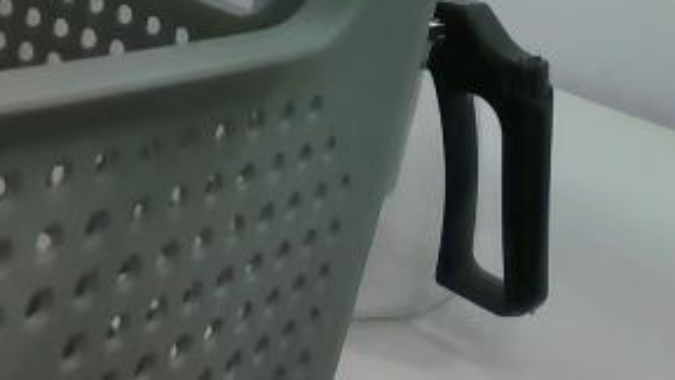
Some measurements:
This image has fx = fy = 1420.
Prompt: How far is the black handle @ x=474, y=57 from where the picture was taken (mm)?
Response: Looks like 488 mm.

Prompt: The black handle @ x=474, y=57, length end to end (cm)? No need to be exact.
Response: 11 cm.

